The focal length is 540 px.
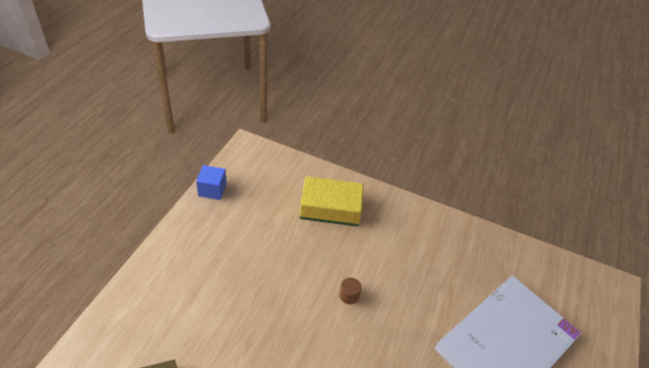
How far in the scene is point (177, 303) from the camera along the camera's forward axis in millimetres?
770

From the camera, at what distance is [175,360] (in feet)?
2.25

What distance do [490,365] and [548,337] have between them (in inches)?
4.13

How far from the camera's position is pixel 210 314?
2.500ft

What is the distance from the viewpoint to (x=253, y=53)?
2.63 metres

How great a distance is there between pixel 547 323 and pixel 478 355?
0.408 feet

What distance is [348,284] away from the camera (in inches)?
30.79

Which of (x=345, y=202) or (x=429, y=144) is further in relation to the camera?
(x=429, y=144)

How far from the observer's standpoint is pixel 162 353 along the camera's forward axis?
28.30 inches

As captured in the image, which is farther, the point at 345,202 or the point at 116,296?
the point at 345,202

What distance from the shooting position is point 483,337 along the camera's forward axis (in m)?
0.76

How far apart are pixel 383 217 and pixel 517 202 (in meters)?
1.37

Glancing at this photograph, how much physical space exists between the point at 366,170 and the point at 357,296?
1400 millimetres

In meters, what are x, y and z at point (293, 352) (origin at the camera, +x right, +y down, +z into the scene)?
(-0.042, 0.229, 0.734)

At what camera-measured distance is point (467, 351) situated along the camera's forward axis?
74.0 cm

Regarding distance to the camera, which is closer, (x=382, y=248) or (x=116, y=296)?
(x=116, y=296)

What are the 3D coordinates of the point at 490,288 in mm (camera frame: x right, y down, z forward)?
(257, 161, 829)
